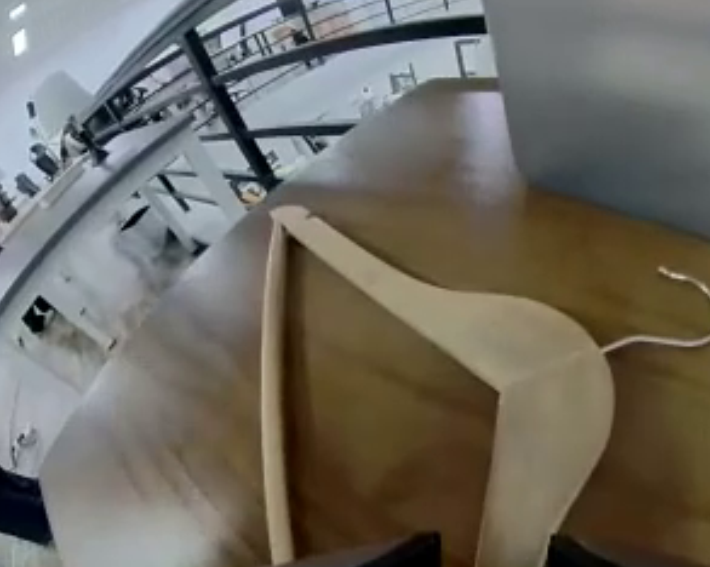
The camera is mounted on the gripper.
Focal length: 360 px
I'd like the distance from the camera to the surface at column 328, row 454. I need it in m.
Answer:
About 0.173 meters.
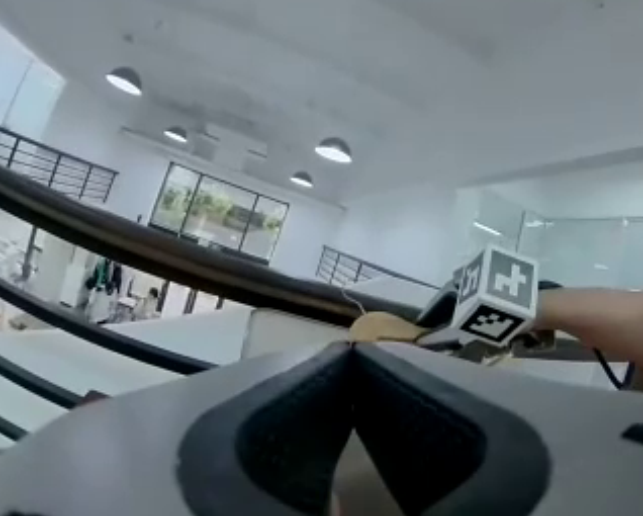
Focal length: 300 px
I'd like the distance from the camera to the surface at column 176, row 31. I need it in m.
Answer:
About 3.843 meters.
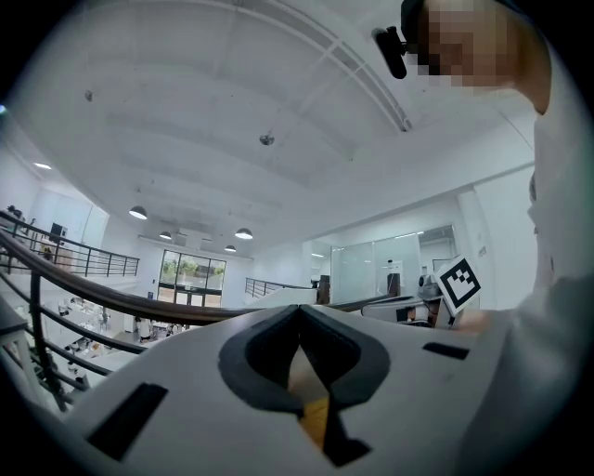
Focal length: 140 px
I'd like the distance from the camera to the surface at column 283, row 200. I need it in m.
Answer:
About 4.562 meters.
